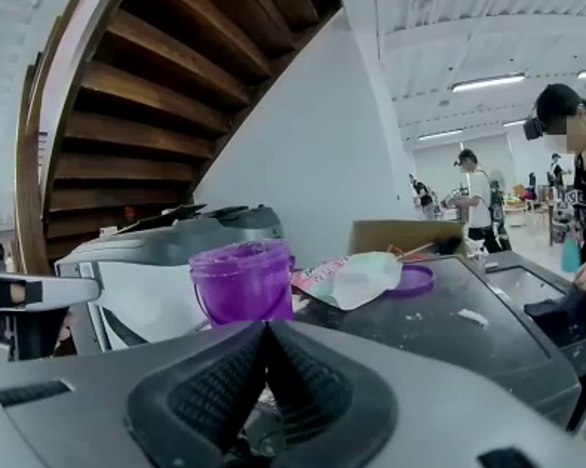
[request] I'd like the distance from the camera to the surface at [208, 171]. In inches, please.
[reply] About 72.9 inches.
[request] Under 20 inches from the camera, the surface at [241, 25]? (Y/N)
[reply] N.
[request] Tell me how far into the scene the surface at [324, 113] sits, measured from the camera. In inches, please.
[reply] About 58.5 inches.
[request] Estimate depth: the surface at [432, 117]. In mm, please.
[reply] About 3596 millimeters.
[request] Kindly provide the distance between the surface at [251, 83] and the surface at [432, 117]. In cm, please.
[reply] About 378.2 centimeters.
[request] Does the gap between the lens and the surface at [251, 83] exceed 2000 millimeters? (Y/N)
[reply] N.
